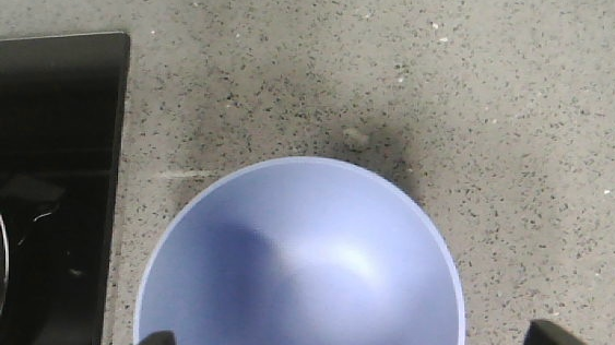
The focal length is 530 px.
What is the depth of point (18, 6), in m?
0.38
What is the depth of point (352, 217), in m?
0.28
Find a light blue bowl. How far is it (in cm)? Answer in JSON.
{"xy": [296, 319], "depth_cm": 30.2}
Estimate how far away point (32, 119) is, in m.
0.36
